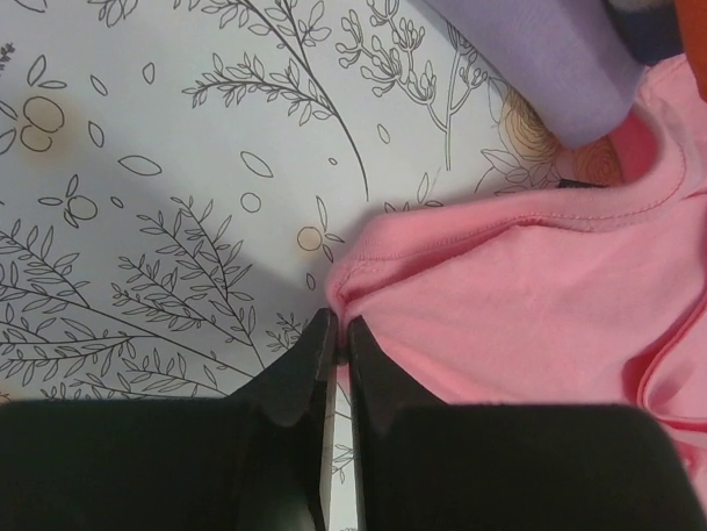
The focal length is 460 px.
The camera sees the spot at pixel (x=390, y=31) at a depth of 5.5 inches.
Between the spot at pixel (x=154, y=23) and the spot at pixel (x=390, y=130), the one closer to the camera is the spot at pixel (x=154, y=23).
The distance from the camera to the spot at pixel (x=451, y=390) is 7.2 inches.
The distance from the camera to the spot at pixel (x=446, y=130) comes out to 6.2 inches.
